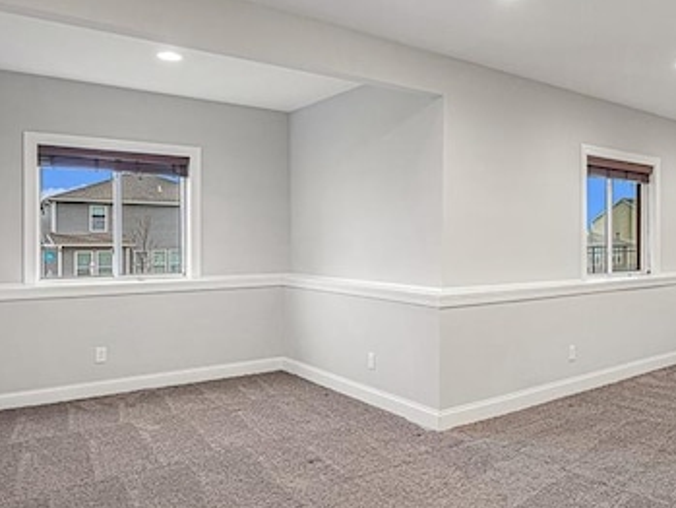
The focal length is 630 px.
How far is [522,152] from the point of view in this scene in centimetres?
476

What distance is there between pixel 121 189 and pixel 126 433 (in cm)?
226

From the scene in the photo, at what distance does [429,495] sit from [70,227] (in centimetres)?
387

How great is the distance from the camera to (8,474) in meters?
3.70

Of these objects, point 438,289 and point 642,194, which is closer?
point 438,289

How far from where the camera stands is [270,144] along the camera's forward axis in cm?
621

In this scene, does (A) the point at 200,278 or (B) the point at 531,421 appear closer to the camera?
(B) the point at 531,421

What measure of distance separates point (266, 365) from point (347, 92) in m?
2.65

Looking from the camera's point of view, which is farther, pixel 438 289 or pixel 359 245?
pixel 359 245

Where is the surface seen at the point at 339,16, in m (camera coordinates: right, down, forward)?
(0.02, -1.37, 3.62)

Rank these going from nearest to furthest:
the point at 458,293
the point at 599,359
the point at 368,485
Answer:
the point at 368,485
the point at 458,293
the point at 599,359

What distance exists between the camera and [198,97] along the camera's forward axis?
579 cm

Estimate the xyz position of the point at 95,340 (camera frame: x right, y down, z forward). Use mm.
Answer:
(-1903, 686, 5366)

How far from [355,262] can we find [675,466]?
281 cm

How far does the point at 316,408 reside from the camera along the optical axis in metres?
4.78

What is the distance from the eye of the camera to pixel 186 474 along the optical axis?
359cm

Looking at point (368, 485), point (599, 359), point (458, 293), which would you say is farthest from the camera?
point (599, 359)

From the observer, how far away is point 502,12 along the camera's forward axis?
3.42 m

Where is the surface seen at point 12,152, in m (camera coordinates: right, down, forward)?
(-2.42, -0.77, 5.13)

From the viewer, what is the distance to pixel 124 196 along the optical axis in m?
5.75

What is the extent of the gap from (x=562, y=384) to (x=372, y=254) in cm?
184

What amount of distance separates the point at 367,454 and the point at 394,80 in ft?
7.70

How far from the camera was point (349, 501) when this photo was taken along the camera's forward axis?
312cm
